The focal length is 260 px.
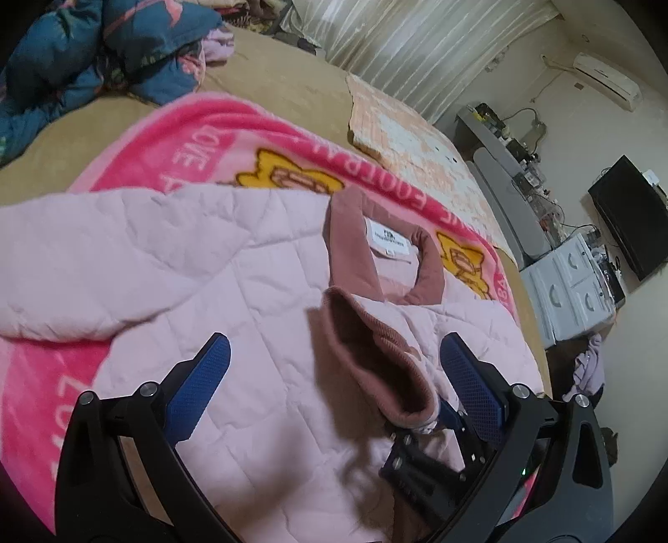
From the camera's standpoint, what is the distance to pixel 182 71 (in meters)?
0.365

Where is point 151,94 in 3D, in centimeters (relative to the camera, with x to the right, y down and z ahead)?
(-35.6, -33.6, 32.2)

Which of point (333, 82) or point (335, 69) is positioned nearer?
point (333, 82)

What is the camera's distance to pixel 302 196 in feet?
1.022

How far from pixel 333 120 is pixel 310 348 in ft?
2.017

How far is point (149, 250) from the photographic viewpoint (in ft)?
0.660

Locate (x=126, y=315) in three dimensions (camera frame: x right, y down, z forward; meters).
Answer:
(-0.167, 0.040, 0.155)

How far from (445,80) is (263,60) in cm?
206.3

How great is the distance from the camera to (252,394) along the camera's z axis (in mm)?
181

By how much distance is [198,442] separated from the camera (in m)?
0.137

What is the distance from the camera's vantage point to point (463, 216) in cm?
69.8

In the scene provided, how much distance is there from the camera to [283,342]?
220 mm

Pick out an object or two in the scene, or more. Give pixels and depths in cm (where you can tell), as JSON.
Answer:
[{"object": "rose cuff", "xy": [376, 359], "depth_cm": 21.4}, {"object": "tan bed sheet", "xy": [272, 75], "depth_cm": 63.4}, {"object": "black screen", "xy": [626, 213]}, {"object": "jacket", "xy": [209, 259], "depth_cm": 22.3}]

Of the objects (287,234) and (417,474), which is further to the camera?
(287,234)

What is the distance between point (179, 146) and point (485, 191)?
2046mm

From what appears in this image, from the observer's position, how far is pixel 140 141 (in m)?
0.264

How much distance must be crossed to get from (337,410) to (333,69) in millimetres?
1376

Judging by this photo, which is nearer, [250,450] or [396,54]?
[250,450]
